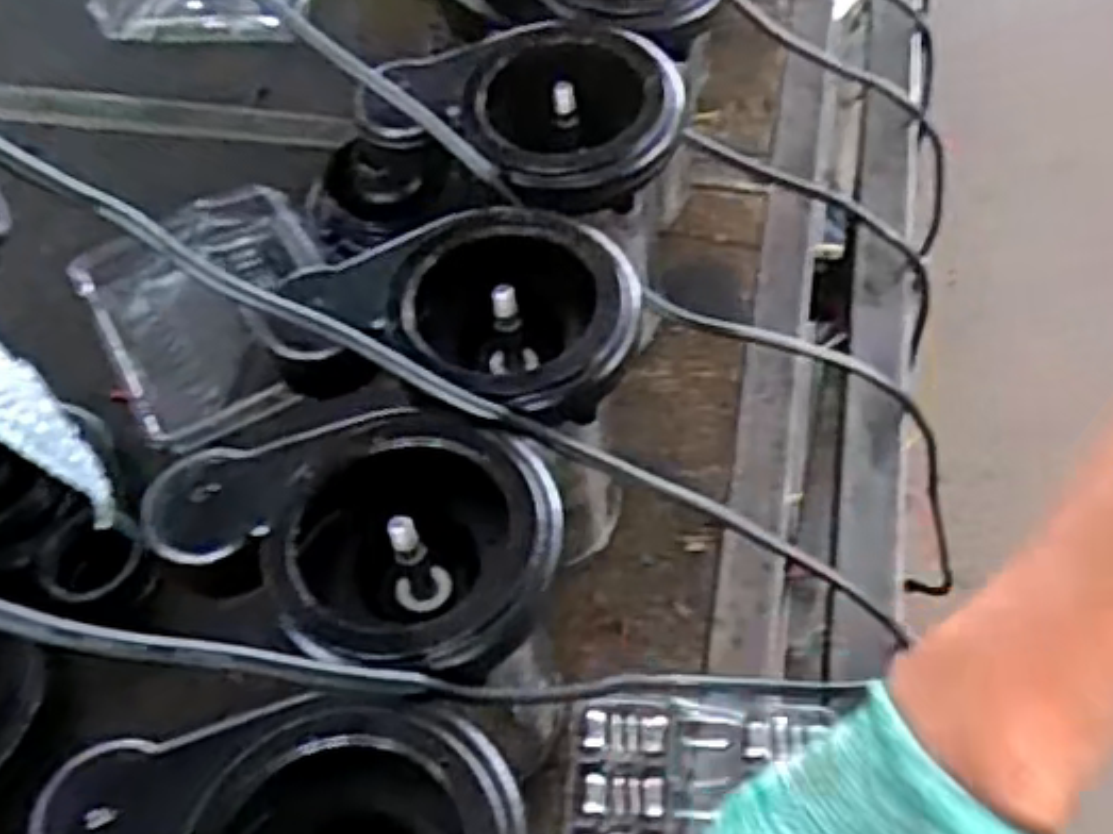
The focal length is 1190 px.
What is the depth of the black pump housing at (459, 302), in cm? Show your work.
Edges: (297, 275), (589, 419)
True size ≈ 15.3 cm
Size in the image = √((589 - 297)² + (419 - 275)²) = 326 px
Depth = focal length × true size / size in the image = 1190 × 15.3 / 326 = 55.8 cm
